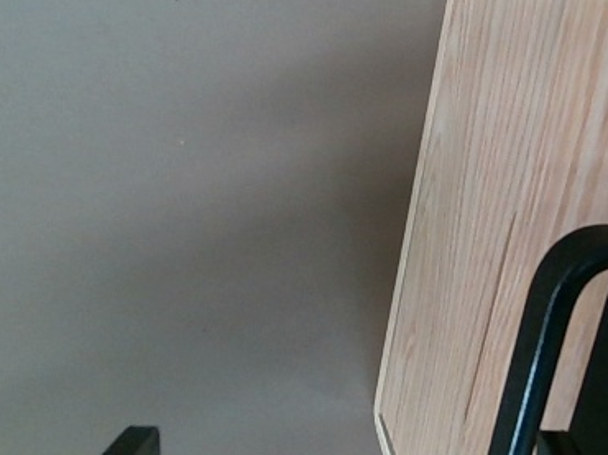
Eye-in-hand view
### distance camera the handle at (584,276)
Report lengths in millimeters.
146 millimeters

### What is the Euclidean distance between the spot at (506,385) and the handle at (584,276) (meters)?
0.036 meters

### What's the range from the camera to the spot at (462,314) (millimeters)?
311 millimeters

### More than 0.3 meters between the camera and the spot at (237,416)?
yep

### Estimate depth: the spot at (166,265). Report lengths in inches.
16.1 inches

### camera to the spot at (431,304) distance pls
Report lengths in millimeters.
358 millimeters

